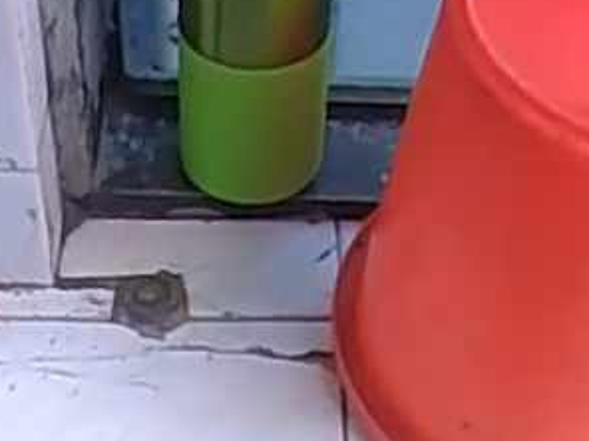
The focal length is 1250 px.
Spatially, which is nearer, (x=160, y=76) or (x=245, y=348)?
(x=245, y=348)

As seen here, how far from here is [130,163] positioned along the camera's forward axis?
0.64m

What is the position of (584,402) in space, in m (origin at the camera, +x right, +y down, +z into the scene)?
(0.106, 0.067, 0.462)

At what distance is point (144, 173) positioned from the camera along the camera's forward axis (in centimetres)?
63.0

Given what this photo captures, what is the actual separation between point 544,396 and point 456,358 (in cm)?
4.0

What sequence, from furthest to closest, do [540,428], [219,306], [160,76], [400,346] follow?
[160,76] > [219,306] > [400,346] > [540,428]

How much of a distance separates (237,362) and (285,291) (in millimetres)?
46

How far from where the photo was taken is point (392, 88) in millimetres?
676

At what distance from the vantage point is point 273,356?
1.891 feet

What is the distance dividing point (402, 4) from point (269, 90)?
0.348 ft

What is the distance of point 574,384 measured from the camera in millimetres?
458

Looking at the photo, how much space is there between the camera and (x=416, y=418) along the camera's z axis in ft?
1.71

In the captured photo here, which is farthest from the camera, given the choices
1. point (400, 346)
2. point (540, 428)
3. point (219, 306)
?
point (219, 306)

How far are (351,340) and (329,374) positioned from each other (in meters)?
0.02

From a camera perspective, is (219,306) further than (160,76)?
No

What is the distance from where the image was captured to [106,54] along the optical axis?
647mm

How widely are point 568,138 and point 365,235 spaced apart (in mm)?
211

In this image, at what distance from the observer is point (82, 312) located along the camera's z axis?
58.9 cm

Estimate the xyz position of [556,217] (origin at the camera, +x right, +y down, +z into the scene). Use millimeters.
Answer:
(87, -1, 419)

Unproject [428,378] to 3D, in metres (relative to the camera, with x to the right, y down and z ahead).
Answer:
(0.055, 0.064, 0.511)

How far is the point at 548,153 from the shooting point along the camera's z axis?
0.41 metres

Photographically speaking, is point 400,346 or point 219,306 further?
point 219,306

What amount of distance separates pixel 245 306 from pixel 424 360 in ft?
0.36
